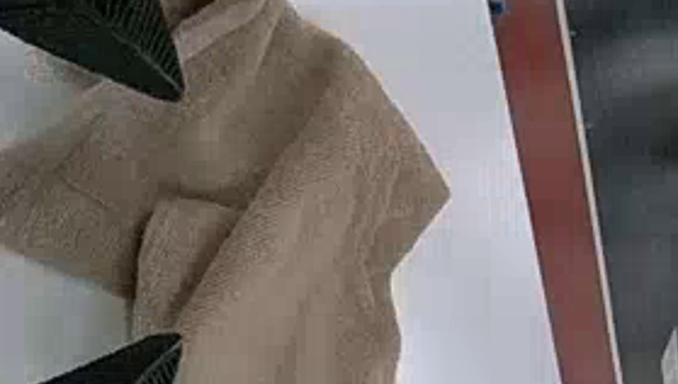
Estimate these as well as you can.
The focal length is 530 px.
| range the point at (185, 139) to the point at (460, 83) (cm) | 28.0 |
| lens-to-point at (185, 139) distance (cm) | 28.4 |
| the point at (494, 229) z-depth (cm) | 50.7 |
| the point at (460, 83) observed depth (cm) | 47.7 |
